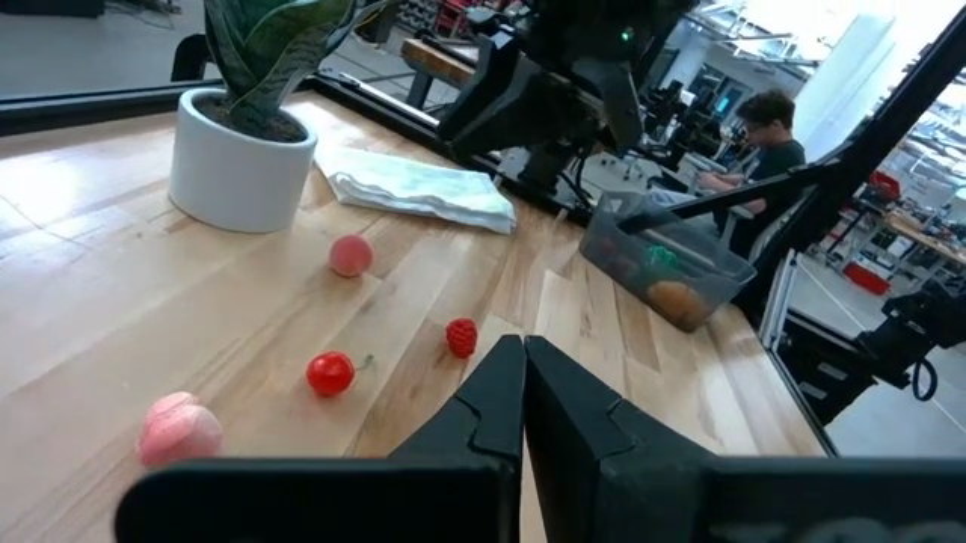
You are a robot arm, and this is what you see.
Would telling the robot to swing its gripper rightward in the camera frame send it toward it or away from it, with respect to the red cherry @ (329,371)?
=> away from it
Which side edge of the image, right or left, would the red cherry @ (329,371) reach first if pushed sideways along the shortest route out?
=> left
